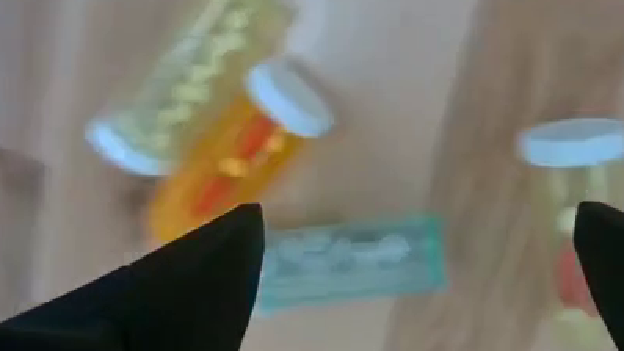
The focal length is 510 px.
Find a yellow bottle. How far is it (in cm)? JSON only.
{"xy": [278, 116], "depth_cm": 13.7}
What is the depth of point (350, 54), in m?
0.157
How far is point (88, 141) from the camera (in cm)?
17.5
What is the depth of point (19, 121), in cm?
17.7
